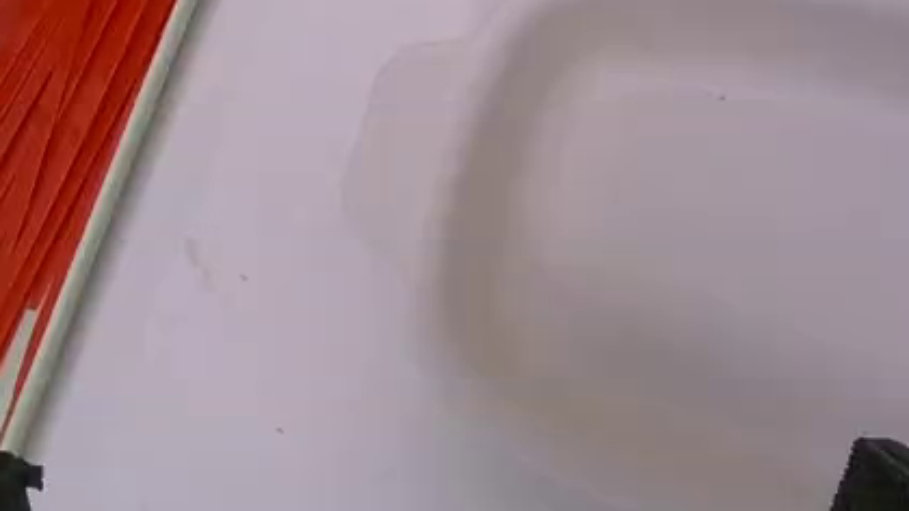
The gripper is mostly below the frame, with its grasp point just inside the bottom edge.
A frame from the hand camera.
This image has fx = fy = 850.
Tell me the sideways offset of the shallow white dish @ 758,215 relative to the end effector. (in cm)
right: 9.4 centimetres
Along the viewing direction, how far away is the shallow white dish @ 758,215, in cm?
24.9 centimetres
